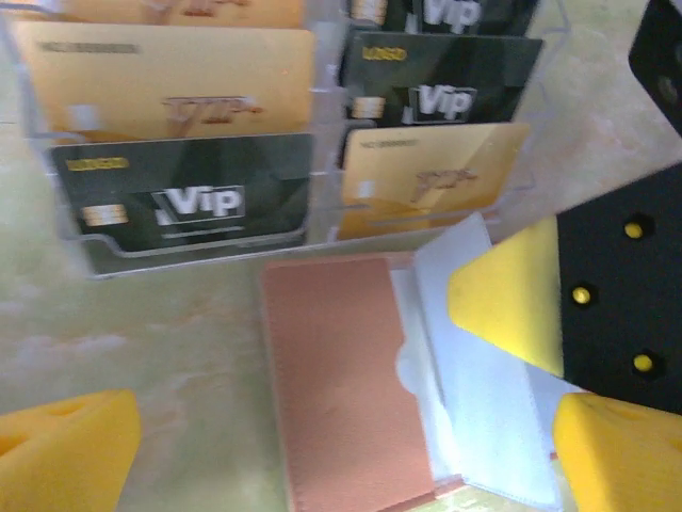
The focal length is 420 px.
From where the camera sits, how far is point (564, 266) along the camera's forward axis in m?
0.09

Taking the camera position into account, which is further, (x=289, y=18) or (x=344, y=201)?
(x=344, y=201)

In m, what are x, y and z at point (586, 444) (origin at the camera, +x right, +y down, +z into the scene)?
(0.045, 0.035, 0.076)

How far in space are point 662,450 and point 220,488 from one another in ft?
0.47

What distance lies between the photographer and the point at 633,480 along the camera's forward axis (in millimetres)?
65

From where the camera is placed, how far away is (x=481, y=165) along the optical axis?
0.19 m

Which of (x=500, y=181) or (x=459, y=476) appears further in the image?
(x=500, y=181)

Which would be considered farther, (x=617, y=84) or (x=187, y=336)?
(x=617, y=84)

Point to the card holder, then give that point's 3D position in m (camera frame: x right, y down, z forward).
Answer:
[341,384], at (0.000, 0.052, 0.169)

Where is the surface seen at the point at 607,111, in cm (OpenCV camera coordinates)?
(17.9, -9.7, 27.9)

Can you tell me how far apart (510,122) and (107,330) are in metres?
0.20

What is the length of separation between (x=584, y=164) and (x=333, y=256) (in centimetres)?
17.6

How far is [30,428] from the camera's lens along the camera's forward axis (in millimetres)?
71

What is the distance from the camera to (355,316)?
6.98 inches

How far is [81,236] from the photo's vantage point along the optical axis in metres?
0.15

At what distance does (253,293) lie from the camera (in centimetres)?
17.9

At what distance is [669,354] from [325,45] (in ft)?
0.46

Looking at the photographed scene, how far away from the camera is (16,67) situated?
180 mm
